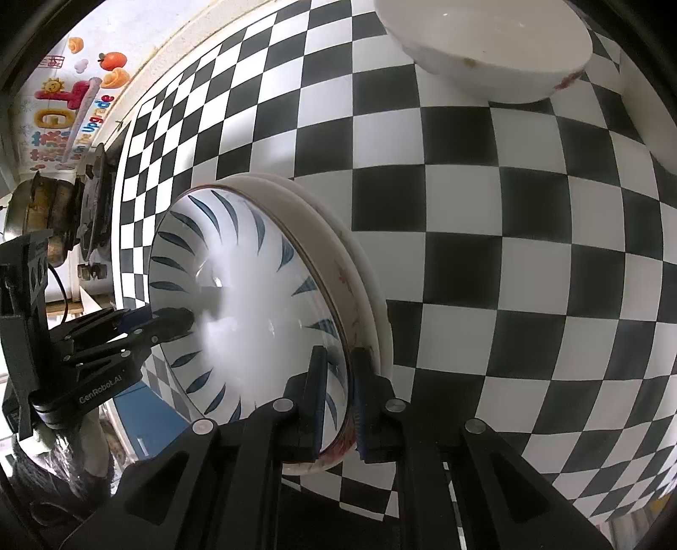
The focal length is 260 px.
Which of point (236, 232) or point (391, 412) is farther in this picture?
point (236, 232)

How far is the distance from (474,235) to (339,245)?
0.072 m

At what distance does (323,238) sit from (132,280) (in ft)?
1.214

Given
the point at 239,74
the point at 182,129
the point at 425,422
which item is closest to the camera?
the point at 425,422

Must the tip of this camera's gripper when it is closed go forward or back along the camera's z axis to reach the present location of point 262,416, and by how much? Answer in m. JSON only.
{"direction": "back", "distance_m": 0.058}

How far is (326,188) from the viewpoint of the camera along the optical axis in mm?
157

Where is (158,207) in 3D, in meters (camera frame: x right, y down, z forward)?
(-0.220, -0.098, 0.257)

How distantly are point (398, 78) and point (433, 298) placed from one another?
142mm

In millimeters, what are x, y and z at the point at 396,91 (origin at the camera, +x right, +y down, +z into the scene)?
(37, -123, 128)

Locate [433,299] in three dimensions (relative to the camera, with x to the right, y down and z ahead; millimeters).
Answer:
(53, 7, 137)

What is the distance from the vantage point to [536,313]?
0.111m

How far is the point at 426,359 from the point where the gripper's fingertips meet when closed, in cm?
5.2

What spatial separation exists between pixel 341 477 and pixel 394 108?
0.277m

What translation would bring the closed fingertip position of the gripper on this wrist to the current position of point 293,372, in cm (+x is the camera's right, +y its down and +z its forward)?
(-2.8, 1.8, 2.7)

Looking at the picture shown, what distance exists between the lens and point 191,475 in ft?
0.146

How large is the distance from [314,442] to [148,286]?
0.188m

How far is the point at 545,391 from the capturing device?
10.9cm

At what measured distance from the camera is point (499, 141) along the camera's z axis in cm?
10.8

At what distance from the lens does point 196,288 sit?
18.1 centimetres

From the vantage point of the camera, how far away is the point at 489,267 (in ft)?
0.397

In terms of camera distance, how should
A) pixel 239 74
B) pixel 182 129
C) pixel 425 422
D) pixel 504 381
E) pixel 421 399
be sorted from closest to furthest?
pixel 425 422, pixel 504 381, pixel 421 399, pixel 239 74, pixel 182 129

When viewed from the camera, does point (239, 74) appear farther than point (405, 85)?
Yes

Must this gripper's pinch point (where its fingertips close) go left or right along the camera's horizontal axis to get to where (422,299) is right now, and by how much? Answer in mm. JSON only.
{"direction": "right", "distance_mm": 46}

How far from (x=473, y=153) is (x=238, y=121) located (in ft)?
0.628

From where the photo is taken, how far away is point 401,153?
13.4 centimetres

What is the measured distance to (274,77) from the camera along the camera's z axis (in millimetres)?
165

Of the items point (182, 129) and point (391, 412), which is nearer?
point (391, 412)
